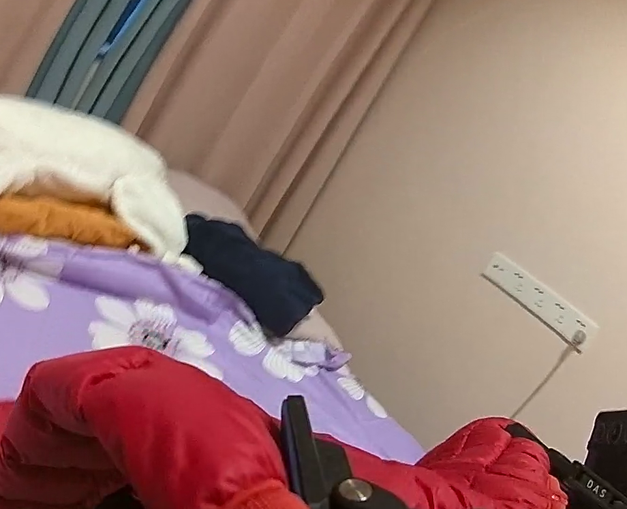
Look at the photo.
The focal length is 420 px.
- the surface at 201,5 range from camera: 133 centimetres
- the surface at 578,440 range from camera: 93 centimetres
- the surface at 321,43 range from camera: 167 centimetres
